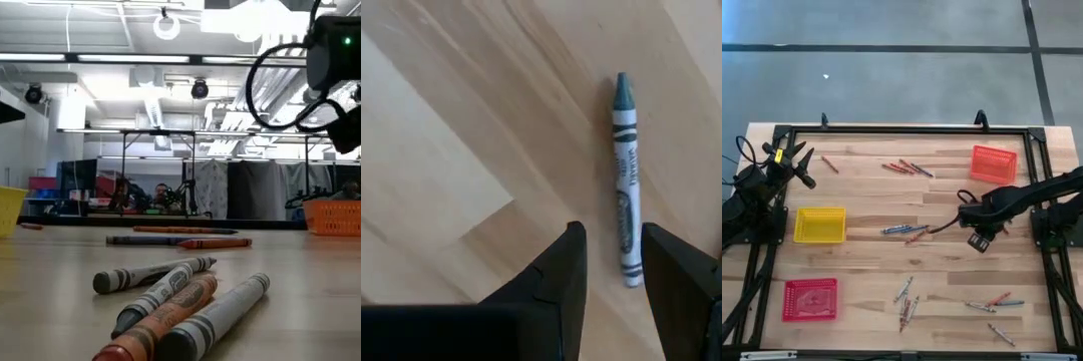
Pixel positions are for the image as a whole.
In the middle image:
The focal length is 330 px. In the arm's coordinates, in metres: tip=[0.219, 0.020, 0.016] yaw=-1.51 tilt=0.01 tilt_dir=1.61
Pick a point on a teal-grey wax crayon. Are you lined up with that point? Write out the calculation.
Teal-grey wax crayon: at (626, 177)
Going straight down, the gripper lands at: (614, 201)
Gap right in the image ~ 0.005 m
Gap up in the image ~ 0.012 m
Image right, in the arm's axes = (cos(yaw), sin(yaw)) = (cos(-1.51), sin(-1.51)) = (0.061, -0.998)
Image up, in the arm's axes = (-sin(yaw), cos(yaw)) = (0.998, 0.061)
Move = gap right * image right + gap up * image up = 0.005 * (0.061, -0.998) + 0.012 * (0.998, 0.061) = (0.012, -0.004) m
New position = tip + move = (0.219, 0.020) + (0.012, -0.004) = (0.231, 0.016) m
Length of the move = sqrt(0.012**2 + (-0.004)**2) = 0.013 m
Lined up (within 0.02 m)? 0.013 < 0.02, so yes
